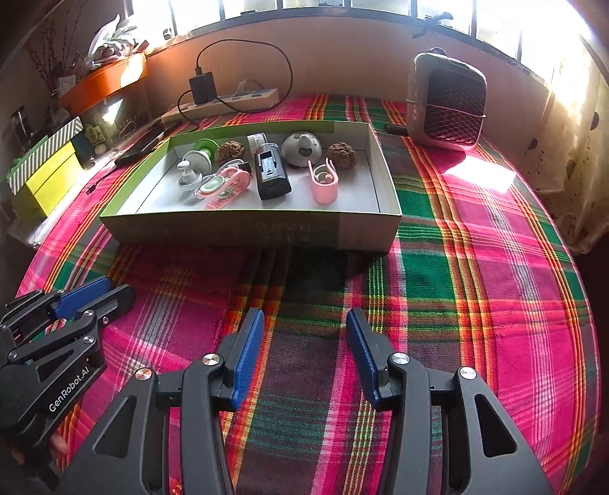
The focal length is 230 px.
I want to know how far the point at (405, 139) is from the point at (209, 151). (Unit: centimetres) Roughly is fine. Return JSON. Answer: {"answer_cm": 25}
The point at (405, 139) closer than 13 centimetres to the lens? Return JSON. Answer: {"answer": false}
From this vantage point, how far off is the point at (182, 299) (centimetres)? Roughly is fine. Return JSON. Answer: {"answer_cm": 14}
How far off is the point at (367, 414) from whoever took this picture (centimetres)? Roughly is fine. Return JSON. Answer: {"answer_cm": 10}
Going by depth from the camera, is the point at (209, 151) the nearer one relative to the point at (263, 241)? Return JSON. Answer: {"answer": false}
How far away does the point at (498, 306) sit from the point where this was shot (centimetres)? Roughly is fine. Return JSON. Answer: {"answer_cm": 12}
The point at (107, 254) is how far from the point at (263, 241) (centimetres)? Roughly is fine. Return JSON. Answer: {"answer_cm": 16}
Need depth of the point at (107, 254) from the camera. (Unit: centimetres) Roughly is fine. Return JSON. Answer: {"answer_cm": 17}
